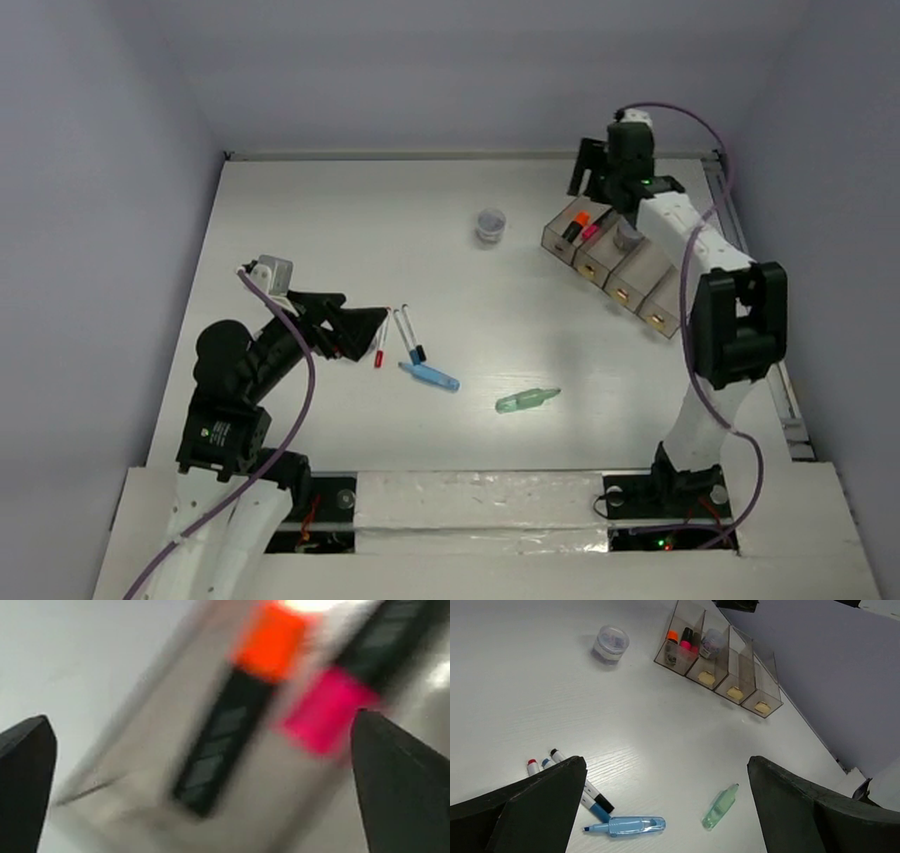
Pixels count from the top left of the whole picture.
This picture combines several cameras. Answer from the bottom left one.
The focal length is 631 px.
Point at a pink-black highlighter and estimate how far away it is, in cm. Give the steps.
Pixel: (330, 710)
Opposite edges: (353, 634), (401, 672)
Apparent size = sqrt((401 - 353)^2 + (672 - 634)^2) = 61 px
Physical size ≈ 2.6 cm
Depth = focal length * physical size / apparent size = 631 * 2.6 / 61 = 26.9 cm
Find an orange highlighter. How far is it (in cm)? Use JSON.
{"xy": [269, 641], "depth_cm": 27.7}
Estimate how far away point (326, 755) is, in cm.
27.1
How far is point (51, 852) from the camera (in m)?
0.306
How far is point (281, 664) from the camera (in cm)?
27.5
